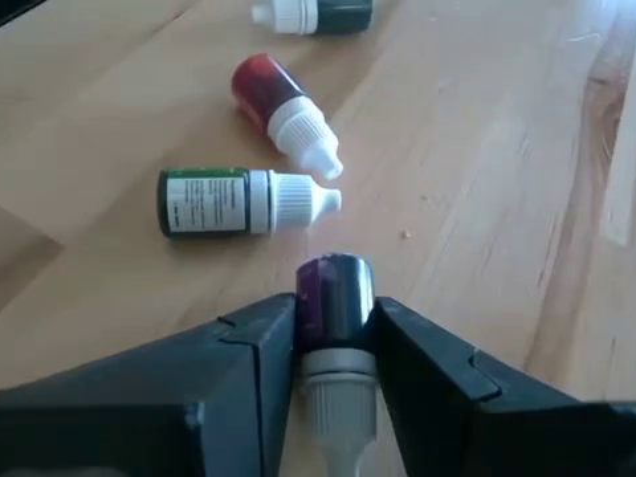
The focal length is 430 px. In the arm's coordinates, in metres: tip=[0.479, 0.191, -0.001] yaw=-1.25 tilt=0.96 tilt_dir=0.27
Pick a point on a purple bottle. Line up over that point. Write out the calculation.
Purple bottle: pixel (333, 294)
Going straight down, the gripper lands at: (339, 311)
Error right in the image ≈ -0.004 m
Error up in the image ≈ -0.002 m
Image right, in the arm's axes = (cos(yaw), sin(yaw)) = (cos(-1.25), sin(-1.25)) = (0.315, -0.949)
Image up, in the arm's axes = (-sin(yaw), cos(yaw)) = (0.949, 0.315)
Move = error right * image right + error up * image up = -0.004 * (0.315, -0.949) + (-0.002) * (0.949, 0.315) = (-0.003, 0.003) m
Target = tip + move = (0.479, 0.191) + (-0.003, 0.003) = (0.476, 0.194) m
Length of the move = sqrt((-0.003)^2 + 0.003^2) = 0.004 m
Lined up already (within 0.02 m)? 0.004 < 0.02, so yes
